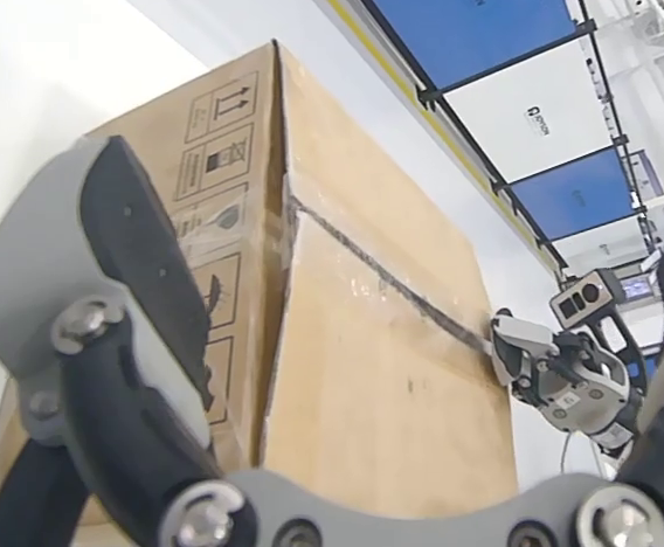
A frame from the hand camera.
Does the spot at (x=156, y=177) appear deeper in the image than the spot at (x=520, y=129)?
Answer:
no
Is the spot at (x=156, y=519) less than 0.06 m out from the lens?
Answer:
no
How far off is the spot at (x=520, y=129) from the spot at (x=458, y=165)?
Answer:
Around 0.52 m.
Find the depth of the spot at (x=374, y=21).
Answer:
2.80 m.
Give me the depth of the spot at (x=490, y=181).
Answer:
Roughly 4.22 m.
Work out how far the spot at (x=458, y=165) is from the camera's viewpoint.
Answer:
It's about 3.66 m away.
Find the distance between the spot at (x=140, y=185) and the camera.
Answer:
Close to 0.10 m.
